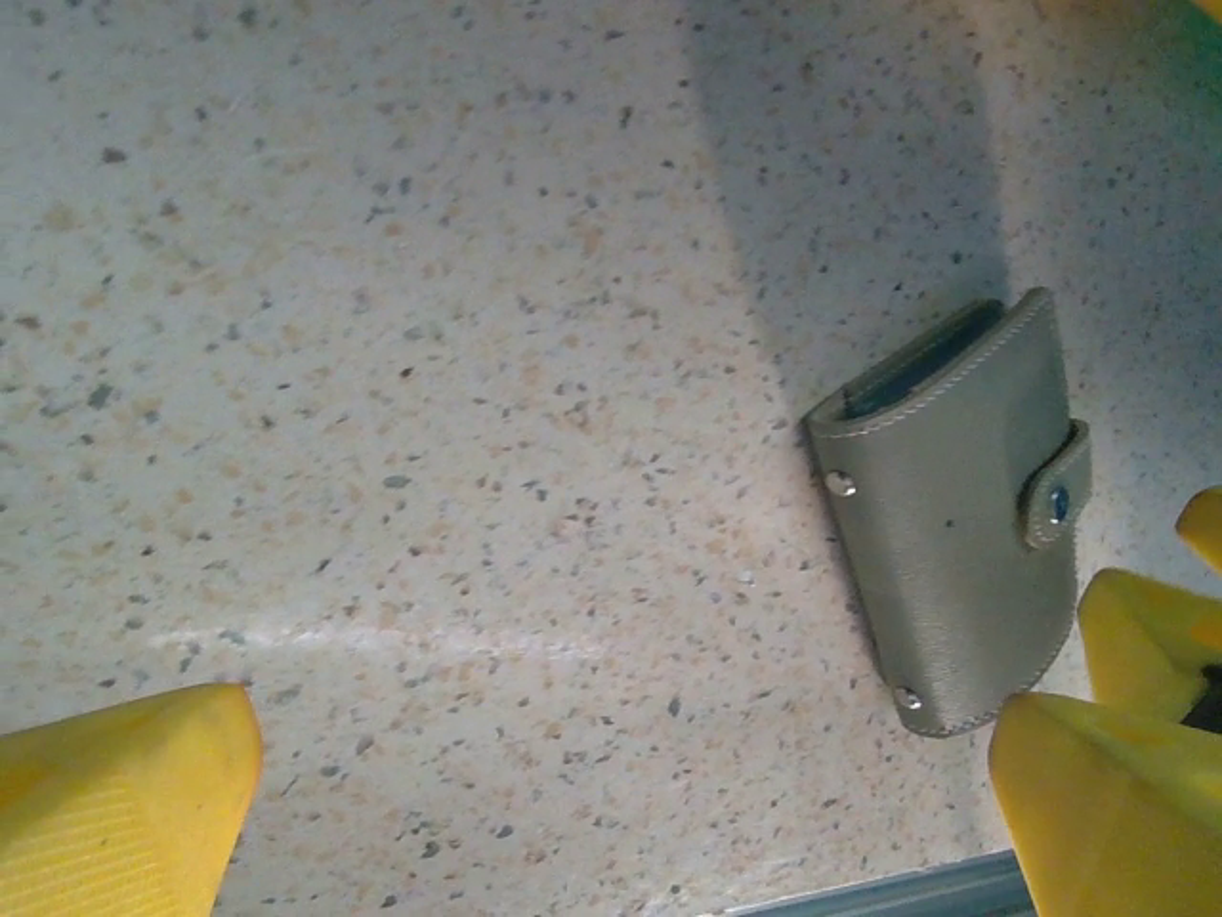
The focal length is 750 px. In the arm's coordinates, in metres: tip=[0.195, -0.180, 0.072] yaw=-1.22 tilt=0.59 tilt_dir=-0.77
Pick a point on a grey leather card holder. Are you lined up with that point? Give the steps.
Grey leather card holder: at (951, 457)
Where the gripper would land: (458, 572)
Gap right in the image ≈ 0.116 m
Gap up in the image ≈ 0.013 m
Image right, in the arm's axes = (cos(yaw), sin(yaw)) = (cos(-1.22), sin(-1.22)) = (0.344, -0.939)
Image up, in the arm's axes = (-sin(yaw), cos(yaw)) = (0.939, 0.344)
Move = gap right × image right + gap up × image up = 0.116 × (0.344, -0.939) + 0.013 × (0.939, 0.344) = (0.052, -0.104) m
Target = tip + move = (0.195, -0.180) + (0.052, -0.104) = (0.247, -0.284) m
Distance to move = √(0.052² + (-0.104)²) = 0.116 m
Lined up (within 0.02 m)? 0.116 ≥ 0.02, so no
